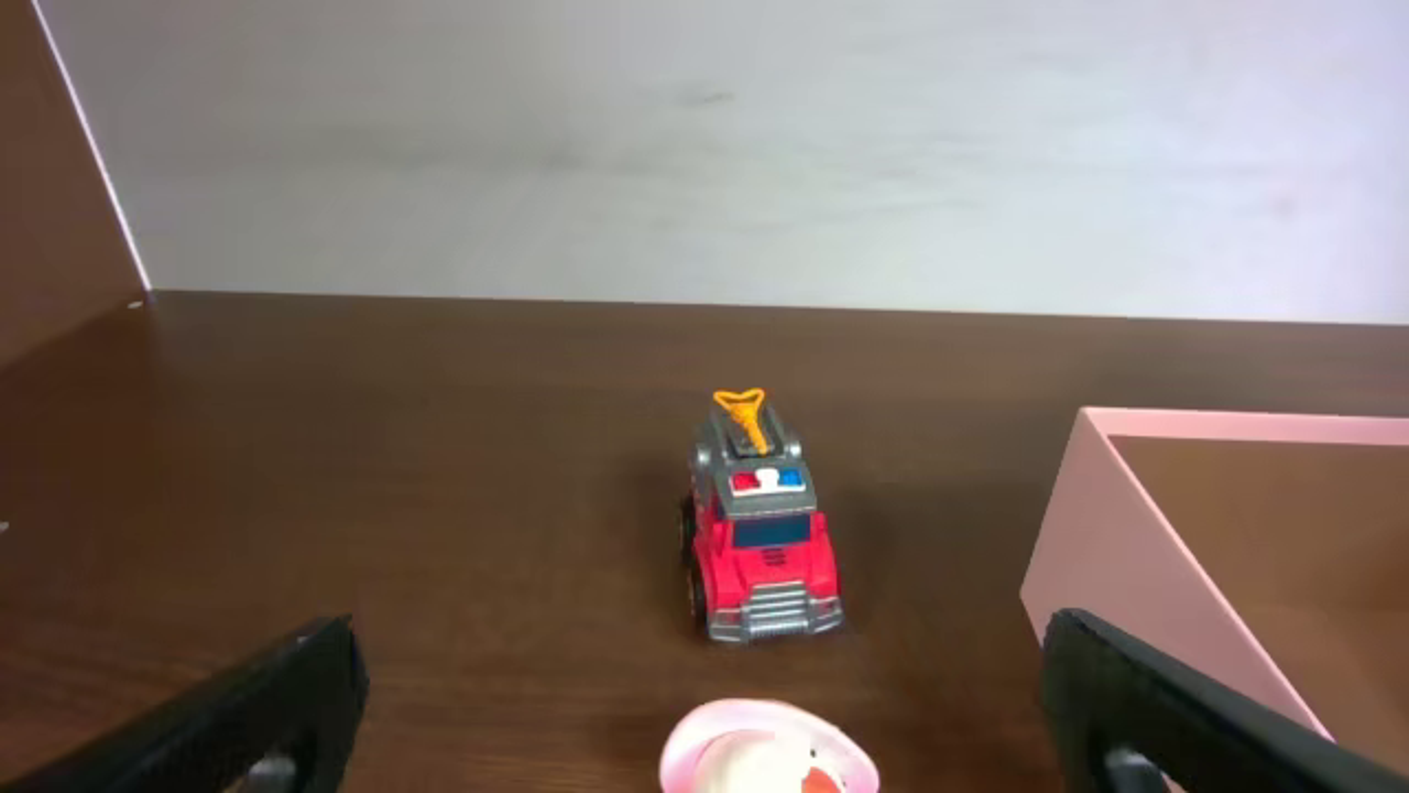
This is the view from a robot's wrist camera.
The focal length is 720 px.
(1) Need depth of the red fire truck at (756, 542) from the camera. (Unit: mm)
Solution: 297 mm
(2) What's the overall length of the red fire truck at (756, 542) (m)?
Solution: 0.112 m
